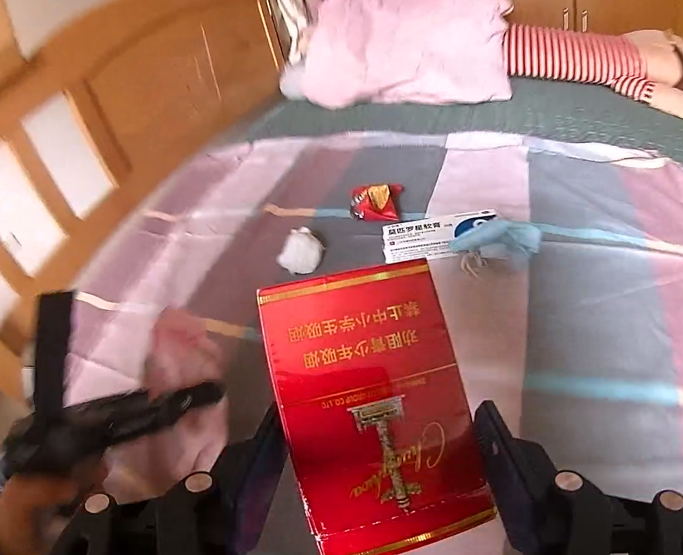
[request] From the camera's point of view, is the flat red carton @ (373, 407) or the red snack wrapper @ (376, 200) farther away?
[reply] The red snack wrapper.
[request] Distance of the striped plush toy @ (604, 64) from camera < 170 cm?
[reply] Yes.
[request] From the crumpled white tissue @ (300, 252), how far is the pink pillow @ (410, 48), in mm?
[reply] Around 641 mm.
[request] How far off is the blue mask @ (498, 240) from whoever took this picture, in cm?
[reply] Around 35.8 cm.
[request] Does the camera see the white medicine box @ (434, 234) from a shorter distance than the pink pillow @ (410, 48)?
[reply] Yes.
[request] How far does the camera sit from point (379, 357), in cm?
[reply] Around 11.1 cm.
